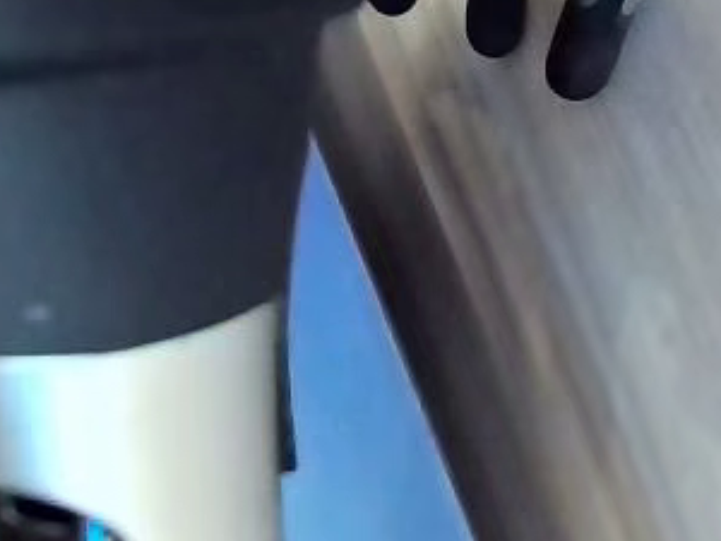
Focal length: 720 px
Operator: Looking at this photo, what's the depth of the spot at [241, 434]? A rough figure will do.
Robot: 70 mm
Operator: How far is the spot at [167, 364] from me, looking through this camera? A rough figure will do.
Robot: 63 mm
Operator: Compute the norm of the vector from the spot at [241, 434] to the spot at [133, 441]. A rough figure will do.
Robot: 10 mm
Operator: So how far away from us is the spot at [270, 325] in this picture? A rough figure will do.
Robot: 70 mm
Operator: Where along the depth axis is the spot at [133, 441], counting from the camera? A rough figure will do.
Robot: 64 mm
